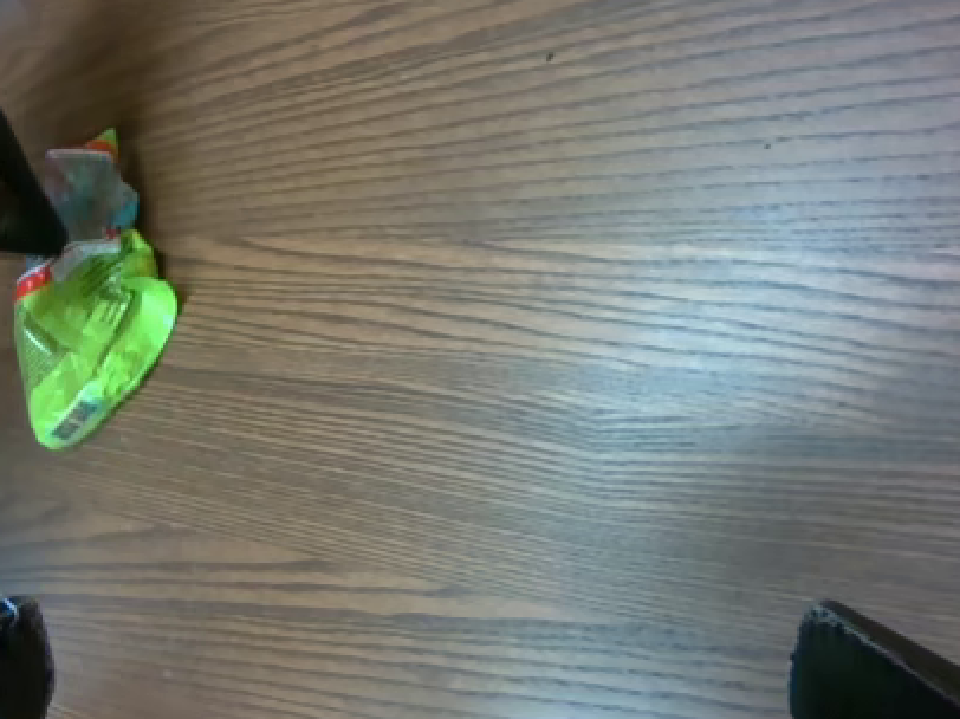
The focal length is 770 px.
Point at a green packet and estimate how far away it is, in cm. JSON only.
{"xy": [95, 301], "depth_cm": 40.3}
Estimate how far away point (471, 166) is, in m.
0.367
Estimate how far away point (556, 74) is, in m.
0.352
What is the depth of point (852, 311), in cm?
30.2
